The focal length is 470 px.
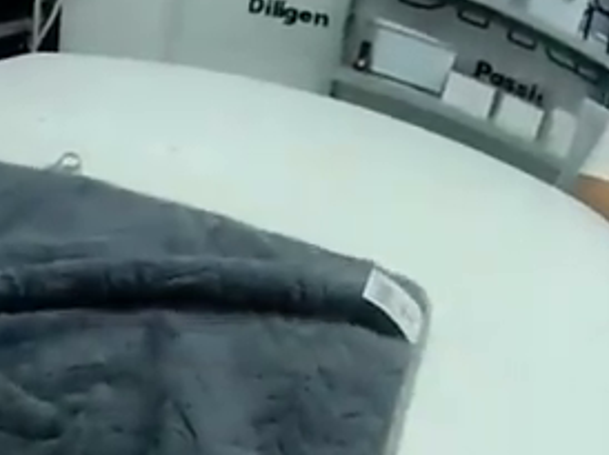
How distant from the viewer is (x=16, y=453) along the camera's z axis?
153 mm

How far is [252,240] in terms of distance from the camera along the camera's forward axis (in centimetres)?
34.1

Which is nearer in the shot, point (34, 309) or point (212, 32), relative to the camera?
point (34, 309)

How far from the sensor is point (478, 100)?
2.15m

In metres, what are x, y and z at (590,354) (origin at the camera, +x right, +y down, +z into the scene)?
(0.286, 0.100, 0.389)

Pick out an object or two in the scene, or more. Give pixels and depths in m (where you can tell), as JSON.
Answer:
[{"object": "towel", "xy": [112, 358], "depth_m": 0.215}, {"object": "small white label", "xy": [394, 302]}, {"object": "shelves", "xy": [467, 9], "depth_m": 2.352}]

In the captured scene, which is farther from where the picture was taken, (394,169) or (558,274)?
(394,169)

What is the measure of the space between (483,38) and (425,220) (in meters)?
2.35

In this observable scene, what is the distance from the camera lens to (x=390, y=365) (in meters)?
0.27

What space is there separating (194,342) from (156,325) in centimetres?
2.5

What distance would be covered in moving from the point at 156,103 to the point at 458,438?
0.66 meters

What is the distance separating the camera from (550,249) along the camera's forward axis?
604 mm

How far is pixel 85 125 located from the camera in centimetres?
56.3

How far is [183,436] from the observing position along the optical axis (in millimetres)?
178

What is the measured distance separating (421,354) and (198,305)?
151 millimetres

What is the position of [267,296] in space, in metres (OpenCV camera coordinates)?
(-0.022, 0.042, 0.282)

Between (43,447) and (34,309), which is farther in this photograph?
(34,309)

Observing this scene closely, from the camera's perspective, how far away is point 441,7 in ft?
7.80
